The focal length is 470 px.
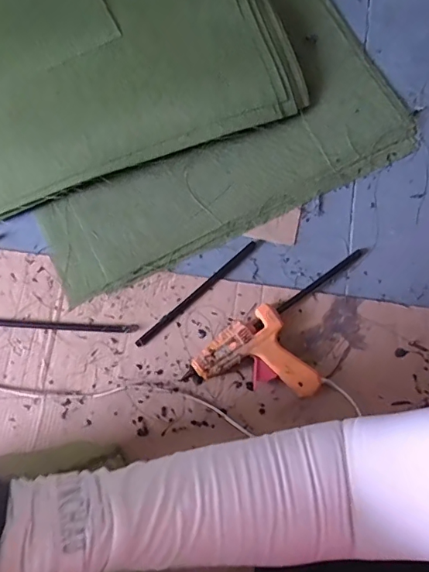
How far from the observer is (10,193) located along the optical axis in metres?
0.793

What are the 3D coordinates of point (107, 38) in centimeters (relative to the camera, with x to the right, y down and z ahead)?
(-19.1, -44.2, 82.6)

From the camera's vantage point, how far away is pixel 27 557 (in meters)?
0.237

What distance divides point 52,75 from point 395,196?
2.107 feet

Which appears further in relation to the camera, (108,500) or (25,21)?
(25,21)

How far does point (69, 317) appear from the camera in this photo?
79.0cm

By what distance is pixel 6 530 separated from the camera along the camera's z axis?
237 mm

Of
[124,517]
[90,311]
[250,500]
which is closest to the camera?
[124,517]

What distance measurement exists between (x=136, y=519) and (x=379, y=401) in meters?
0.590

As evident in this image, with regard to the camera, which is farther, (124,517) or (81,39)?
(81,39)

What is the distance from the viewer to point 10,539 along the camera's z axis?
0.235 m

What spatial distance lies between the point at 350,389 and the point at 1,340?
0.579 metres

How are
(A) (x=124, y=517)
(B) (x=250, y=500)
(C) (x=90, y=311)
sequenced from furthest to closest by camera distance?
1. (C) (x=90, y=311)
2. (B) (x=250, y=500)
3. (A) (x=124, y=517)

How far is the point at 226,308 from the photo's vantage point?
0.795 meters

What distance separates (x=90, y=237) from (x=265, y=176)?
0.331 metres

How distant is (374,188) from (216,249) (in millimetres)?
314

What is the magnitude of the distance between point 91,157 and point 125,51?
0.678 feet

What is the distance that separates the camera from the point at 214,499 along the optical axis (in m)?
0.281

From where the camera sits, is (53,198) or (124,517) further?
(53,198)

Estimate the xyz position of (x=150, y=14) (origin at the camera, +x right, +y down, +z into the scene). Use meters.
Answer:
(-0.120, -0.510, 0.868)

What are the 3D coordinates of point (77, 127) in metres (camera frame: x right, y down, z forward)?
(-0.234, -0.271, 0.793)

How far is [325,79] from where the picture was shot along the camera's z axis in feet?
2.821

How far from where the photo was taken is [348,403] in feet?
2.470
